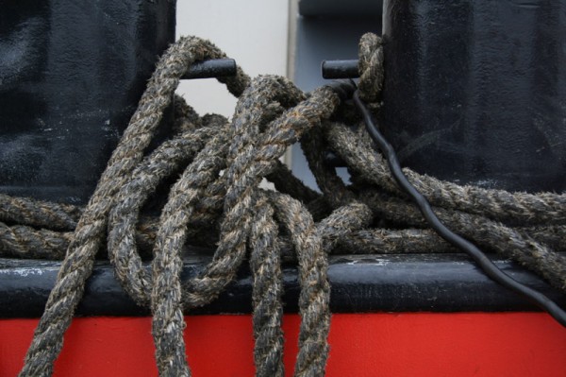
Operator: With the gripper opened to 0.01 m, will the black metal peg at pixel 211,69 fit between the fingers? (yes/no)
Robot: No.
